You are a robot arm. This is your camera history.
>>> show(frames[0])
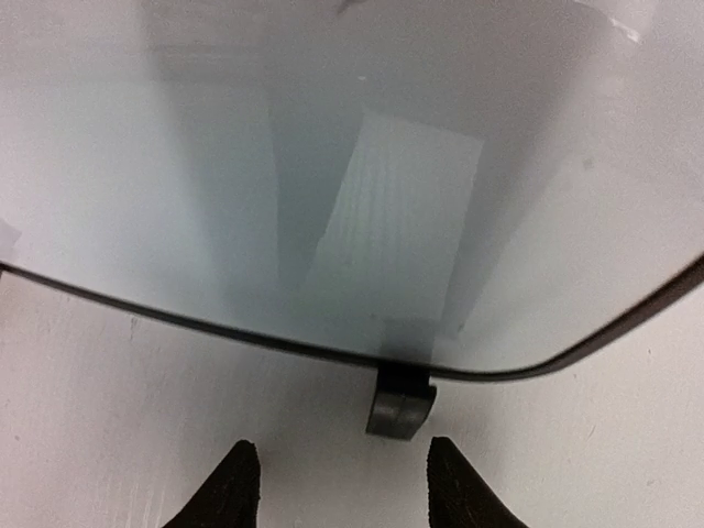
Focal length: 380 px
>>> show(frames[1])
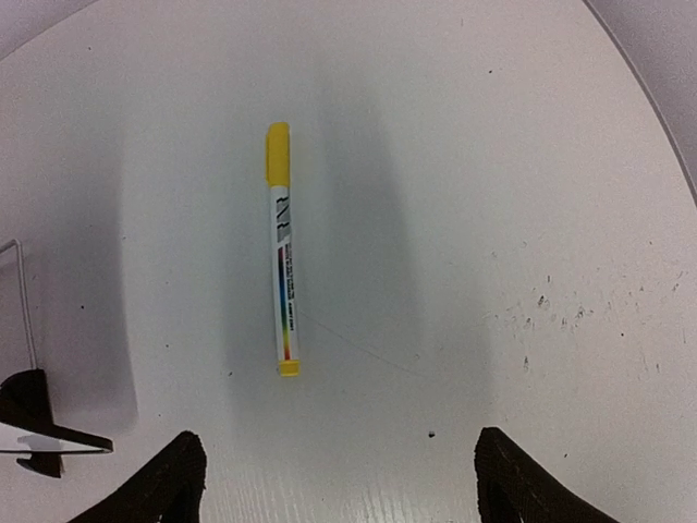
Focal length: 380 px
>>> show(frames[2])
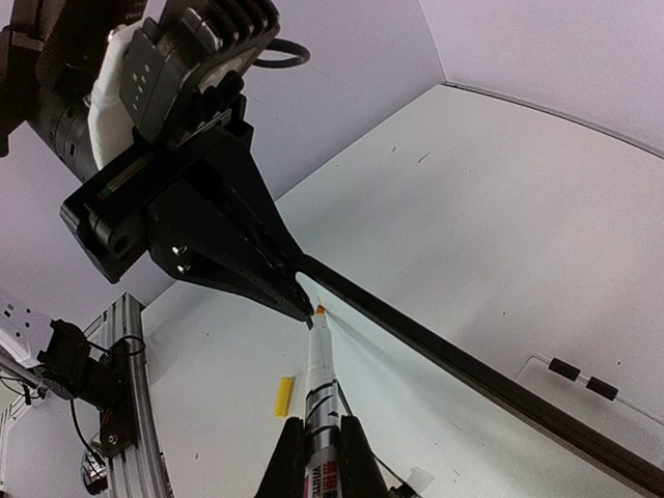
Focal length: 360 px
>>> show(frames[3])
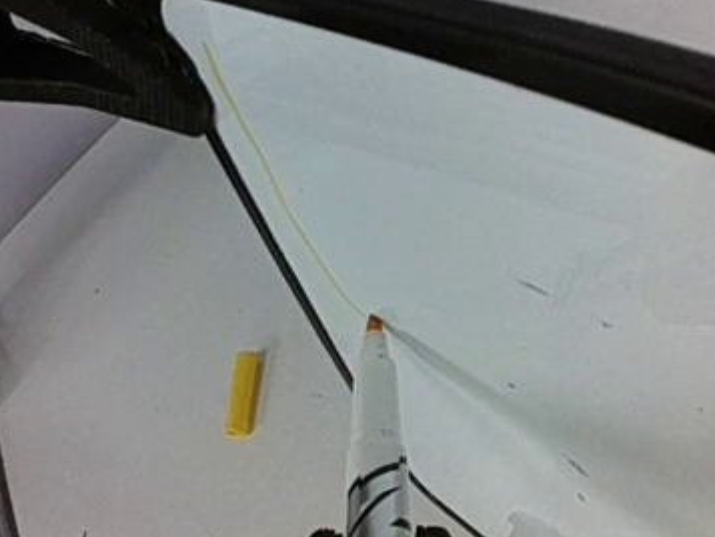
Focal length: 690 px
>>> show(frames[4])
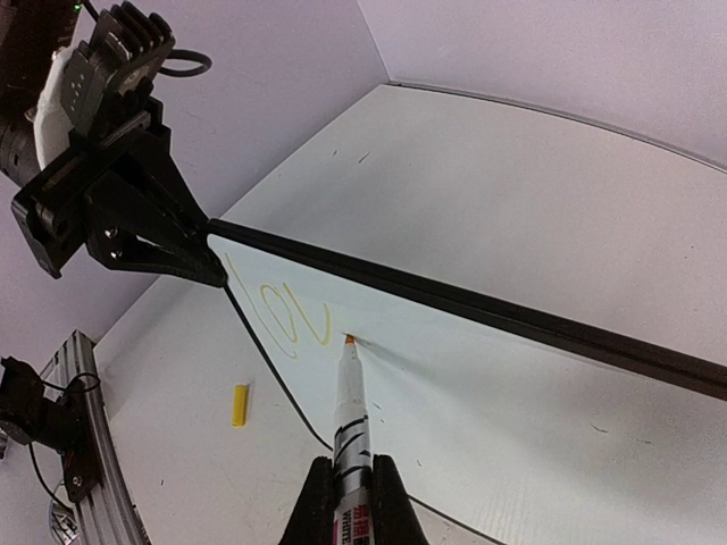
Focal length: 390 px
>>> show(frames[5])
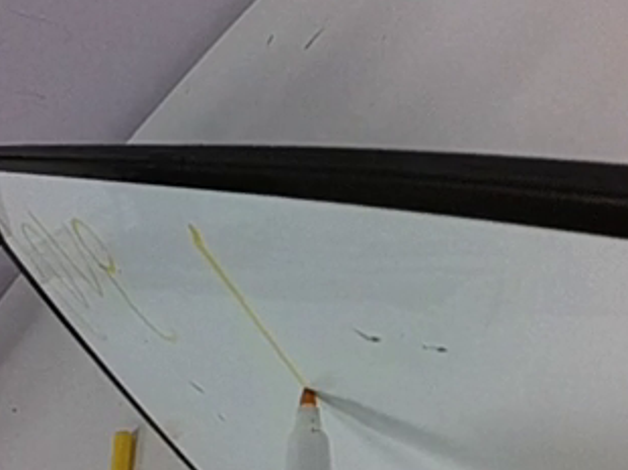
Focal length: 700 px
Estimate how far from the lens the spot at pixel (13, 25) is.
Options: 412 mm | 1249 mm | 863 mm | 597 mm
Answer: 597 mm
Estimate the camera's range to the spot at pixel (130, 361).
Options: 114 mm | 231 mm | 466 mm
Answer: 231 mm
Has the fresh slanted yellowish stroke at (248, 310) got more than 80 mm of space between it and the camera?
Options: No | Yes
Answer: Yes
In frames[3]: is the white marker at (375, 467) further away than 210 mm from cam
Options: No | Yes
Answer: No
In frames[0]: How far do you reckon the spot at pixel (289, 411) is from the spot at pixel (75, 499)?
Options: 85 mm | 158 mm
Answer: 85 mm
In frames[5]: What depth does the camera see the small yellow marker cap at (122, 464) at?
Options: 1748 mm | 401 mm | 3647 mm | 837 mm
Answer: 401 mm
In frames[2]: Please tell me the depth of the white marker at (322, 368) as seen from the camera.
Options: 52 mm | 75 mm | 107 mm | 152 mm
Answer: 107 mm
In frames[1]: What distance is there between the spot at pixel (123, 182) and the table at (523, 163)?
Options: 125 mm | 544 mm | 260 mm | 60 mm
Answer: 260 mm
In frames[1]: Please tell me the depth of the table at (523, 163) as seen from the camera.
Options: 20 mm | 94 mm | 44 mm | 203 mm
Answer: 203 mm
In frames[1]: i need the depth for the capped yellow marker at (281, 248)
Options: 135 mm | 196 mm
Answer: 196 mm
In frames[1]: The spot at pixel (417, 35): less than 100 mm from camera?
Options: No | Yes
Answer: No
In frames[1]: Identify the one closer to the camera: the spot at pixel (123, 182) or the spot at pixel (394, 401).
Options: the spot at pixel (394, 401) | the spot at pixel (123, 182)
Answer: the spot at pixel (394, 401)
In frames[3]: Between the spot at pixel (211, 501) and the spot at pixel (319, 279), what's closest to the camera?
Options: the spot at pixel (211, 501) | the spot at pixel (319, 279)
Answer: the spot at pixel (319, 279)
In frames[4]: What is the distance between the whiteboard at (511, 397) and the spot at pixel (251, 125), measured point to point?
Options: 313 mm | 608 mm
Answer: 608 mm
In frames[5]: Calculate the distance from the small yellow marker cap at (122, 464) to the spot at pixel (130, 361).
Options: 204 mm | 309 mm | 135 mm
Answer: 204 mm
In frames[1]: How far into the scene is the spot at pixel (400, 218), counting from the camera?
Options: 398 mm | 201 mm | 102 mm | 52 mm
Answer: 201 mm
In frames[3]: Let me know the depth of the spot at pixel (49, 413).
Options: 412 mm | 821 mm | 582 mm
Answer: 412 mm
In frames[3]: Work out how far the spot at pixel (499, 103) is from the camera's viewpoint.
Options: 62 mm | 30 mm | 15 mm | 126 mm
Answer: 62 mm
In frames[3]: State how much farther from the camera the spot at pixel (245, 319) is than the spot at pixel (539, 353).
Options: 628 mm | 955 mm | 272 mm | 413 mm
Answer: 272 mm
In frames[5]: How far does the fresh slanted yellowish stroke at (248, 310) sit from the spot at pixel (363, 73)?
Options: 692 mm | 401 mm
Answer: 401 mm
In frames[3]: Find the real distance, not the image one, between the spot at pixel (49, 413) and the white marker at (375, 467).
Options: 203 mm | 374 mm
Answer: 374 mm
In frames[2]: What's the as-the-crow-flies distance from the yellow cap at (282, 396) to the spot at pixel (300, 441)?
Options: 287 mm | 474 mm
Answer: 287 mm
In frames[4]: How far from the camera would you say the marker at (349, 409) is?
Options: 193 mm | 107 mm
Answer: 107 mm
